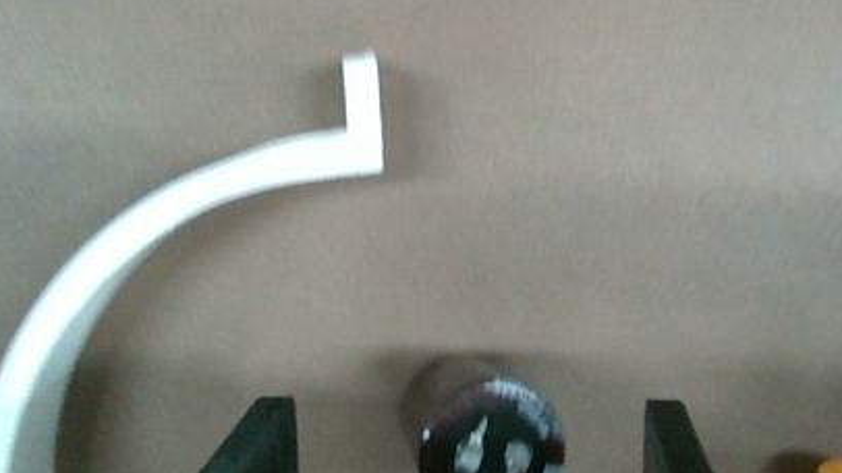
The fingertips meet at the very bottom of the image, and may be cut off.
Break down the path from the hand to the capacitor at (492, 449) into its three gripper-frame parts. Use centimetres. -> Right by 0.5 cm, up by 0.8 cm, back by 1.1 cm
